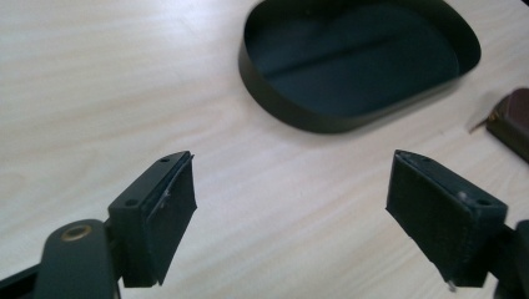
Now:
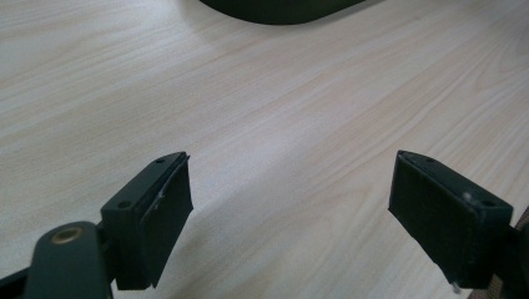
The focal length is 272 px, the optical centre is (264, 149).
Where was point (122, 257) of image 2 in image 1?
on the gripper
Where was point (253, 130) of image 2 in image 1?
[294, 238]
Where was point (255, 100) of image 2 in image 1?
[298, 209]
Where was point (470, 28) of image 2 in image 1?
[486, 145]
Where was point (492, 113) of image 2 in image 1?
hidden
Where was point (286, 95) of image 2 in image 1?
[323, 206]
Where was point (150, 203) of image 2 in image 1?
on the gripper
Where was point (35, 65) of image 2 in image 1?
[131, 163]
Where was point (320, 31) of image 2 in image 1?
[356, 143]
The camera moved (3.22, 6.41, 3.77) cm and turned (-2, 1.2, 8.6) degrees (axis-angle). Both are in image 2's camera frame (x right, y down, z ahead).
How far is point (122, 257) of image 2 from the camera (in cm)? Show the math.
Same point in image 1: it moves with the camera, so can't triangulate
Depth ≈ 6.6 cm
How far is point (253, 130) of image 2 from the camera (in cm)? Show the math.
Same point in image 1: (294, 238)
Lens distortion: small
With the camera's turn undone = (294, 238) rotated by (2, -1.2, -8.6) degrees = (300, 222)
Disparity in y = 222 − 130 = 92 px
Pixels from centre = 222 − 149 = 73 px
Depth = (focal length × move down − pixels from centre × move ahead) / disparity = (272 × 6.41 − 73 × 3.77) / 92 = (1743.52 − 275.21) / 92 = 1468.31 / 92 = 16.0 cm
